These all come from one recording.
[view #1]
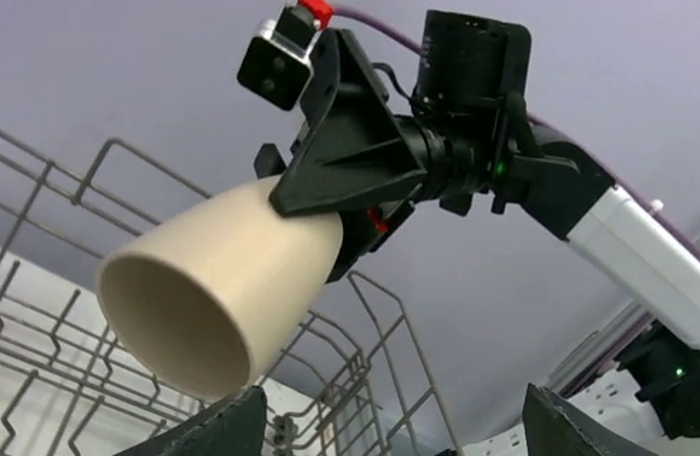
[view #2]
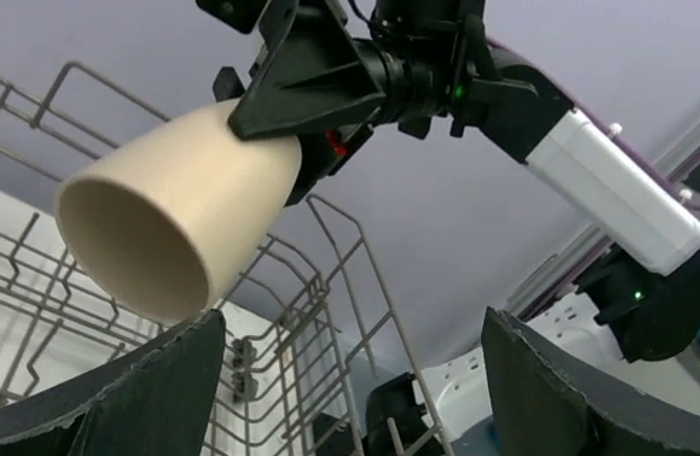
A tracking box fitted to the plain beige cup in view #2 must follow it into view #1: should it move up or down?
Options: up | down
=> down
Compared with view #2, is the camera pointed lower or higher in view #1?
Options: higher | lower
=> higher
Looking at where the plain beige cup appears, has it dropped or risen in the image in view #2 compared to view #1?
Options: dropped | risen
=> risen
